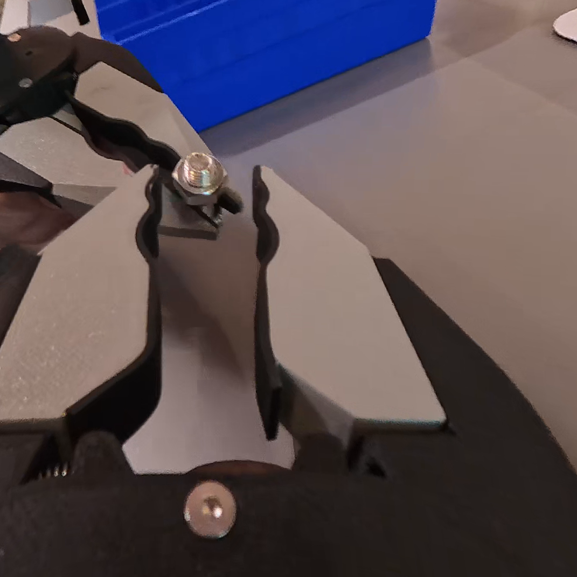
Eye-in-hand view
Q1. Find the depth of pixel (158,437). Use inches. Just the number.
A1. 8.4

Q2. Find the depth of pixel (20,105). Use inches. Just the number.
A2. 6.4

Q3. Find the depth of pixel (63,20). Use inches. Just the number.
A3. 26.0

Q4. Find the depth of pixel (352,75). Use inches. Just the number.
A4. 14.8

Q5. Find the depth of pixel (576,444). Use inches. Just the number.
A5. 7.8

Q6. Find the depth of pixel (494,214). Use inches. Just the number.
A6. 10.4

